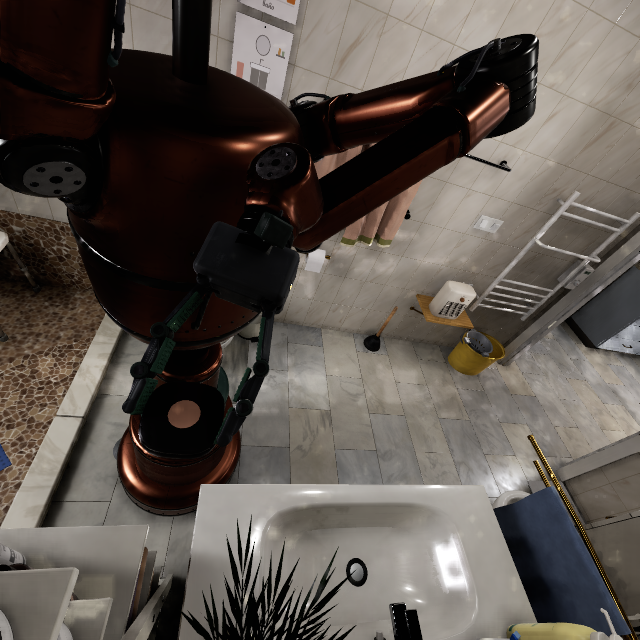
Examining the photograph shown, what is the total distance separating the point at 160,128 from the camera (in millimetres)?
400

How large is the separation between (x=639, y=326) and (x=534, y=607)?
11.356 feet

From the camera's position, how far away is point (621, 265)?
208.7cm

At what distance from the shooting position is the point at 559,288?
225.5 cm

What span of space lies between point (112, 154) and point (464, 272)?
2.170 meters

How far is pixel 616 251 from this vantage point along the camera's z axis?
2.090 m

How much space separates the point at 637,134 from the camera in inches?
63.17

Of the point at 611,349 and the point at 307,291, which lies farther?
the point at 611,349

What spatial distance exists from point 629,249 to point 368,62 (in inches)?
77.45

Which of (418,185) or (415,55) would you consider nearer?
(415,55)

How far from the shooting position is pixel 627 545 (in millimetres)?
1371

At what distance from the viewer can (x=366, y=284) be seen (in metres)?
2.189

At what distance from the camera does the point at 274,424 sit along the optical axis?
1854mm

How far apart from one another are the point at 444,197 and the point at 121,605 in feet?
6.368

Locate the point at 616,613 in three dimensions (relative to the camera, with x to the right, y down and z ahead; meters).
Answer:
(0.703, 0.696, 0.771)

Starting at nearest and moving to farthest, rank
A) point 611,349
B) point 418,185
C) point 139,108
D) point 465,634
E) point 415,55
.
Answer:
point 139,108
point 465,634
point 415,55
point 418,185
point 611,349

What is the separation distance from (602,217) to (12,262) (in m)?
3.440

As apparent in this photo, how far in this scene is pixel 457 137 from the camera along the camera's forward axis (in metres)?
0.416

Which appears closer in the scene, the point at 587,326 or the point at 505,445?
the point at 505,445

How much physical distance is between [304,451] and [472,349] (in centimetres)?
147.7

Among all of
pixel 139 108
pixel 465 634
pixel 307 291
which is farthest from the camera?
pixel 307 291

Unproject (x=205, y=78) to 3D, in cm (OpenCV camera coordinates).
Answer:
(-17.8, -37.5, 50.5)

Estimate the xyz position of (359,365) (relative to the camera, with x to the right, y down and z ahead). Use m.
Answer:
(0.286, 0.329, 2.350)
